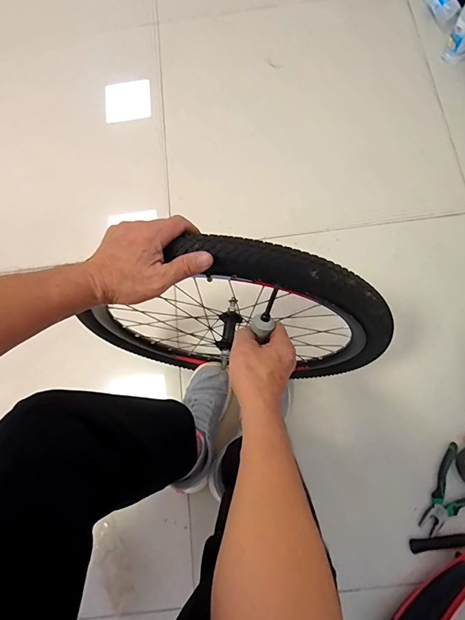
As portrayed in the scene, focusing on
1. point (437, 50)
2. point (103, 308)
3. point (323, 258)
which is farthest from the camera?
point (437, 50)

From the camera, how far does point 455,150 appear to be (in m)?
0.931

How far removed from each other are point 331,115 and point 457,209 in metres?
0.428

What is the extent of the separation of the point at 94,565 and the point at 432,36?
1631 millimetres

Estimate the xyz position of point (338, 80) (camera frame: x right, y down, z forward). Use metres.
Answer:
(0.299, -0.649, 0.987)

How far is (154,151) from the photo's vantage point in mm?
1453

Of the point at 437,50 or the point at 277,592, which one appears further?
the point at 437,50

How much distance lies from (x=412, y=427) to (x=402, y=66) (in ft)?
3.173

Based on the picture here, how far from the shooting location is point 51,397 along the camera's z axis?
1.429ft

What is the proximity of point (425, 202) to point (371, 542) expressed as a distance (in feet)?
2.656

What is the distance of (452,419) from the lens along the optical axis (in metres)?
0.804

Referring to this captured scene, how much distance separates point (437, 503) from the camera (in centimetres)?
76.4

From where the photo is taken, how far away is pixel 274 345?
44.7 centimetres

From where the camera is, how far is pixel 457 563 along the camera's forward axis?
2.374 ft

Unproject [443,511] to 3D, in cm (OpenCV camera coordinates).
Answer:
(43.4, 41.4, 75.7)

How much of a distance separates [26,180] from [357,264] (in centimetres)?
112.4

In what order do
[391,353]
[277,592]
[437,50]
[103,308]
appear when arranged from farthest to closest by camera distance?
[437,50] > [391,353] > [103,308] > [277,592]

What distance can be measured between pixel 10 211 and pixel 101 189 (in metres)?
0.294

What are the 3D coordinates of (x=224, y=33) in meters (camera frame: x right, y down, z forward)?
(-0.025, -0.862, 1.094)

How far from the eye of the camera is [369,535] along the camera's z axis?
0.786 m

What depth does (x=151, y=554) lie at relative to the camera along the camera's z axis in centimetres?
80.9

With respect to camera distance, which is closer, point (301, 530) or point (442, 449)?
point (301, 530)
